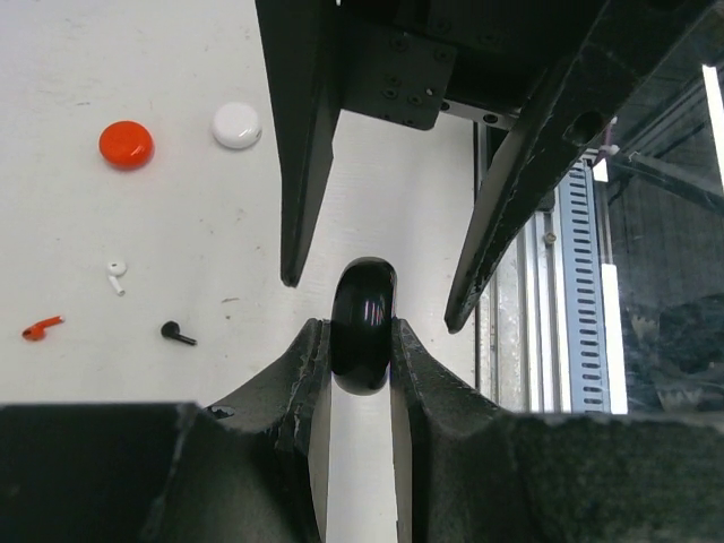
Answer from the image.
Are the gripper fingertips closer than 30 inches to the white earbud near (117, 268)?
Yes
